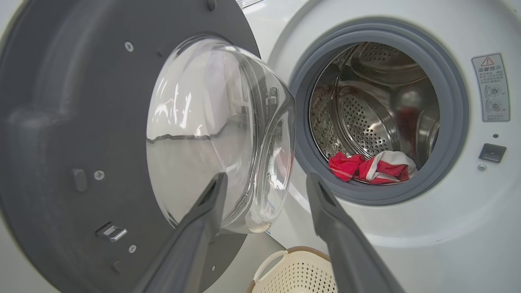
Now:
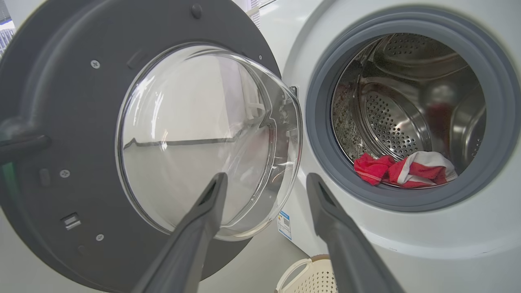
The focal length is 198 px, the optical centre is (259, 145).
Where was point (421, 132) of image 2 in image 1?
[391, 133]
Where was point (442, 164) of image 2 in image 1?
[405, 162]
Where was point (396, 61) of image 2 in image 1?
[371, 67]
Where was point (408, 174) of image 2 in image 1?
[376, 172]
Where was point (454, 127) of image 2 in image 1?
[420, 130]
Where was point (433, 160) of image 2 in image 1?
[397, 159]
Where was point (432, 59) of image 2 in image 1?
[403, 66]
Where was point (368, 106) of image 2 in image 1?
[344, 108]
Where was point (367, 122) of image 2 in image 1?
[344, 123]
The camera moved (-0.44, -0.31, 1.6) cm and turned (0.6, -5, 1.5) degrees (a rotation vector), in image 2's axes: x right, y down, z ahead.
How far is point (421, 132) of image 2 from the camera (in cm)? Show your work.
Same point in image 1: (391, 133)
Lens distortion: small
Corrected for the turn = (391, 133) rotated by (-0.6, 5, -1.5) degrees = (417, 130)
Shift in x = 417 − 421 = -4 px, too small to triangulate
Depth by eye ≈ 59.5 cm
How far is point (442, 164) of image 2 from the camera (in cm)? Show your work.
Same point in image 1: (405, 162)
Lens distortion: too large to triangulate
Depth by eye ≈ 34.8 cm
